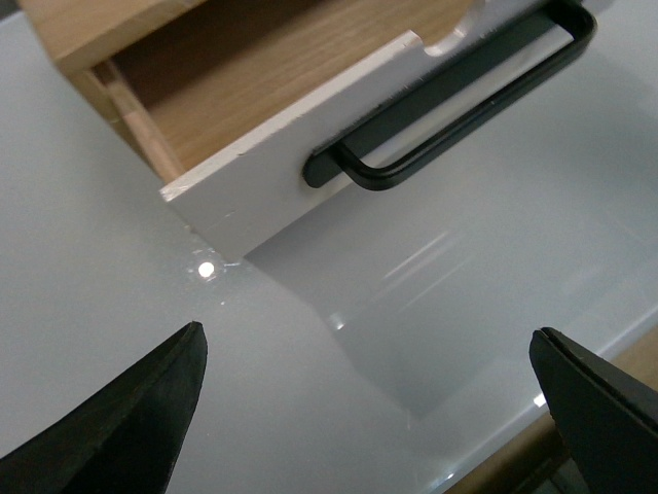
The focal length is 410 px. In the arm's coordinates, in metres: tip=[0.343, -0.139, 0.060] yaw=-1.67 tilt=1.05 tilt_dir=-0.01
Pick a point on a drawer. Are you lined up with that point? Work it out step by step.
Drawer: at (239, 90)
Spot straight below the gripper: (379, 439)
Error right in the picture ≈ -0.082 m
Error up in the picture ≈ 0.202 m
Picture right, in the arm's axes = (cos(yaw), sin(yaw)) = (cos(-1.67), sin(-1.67)) = (-0.099, -0.995)
Picture up, in the arm's axes = (-sin(yaw), cos(yaw)) = (0.995, -0.099)
Move = error right * picture right + error up * picture up = -0.082 * (-0.099, -0.995) + 0.202 * (0.995, -0.099) = (0.209, 0.062) m
Goal = tip + move = (0.343, -0.139) + (0.209, 0.062) = (0.552, -0.077) m
Length of the move = sqrt(0.209^2 + 0.062^2) = 0.218 m
Lined up (within 0.02 m)? 0.218 >= 0.02, so no
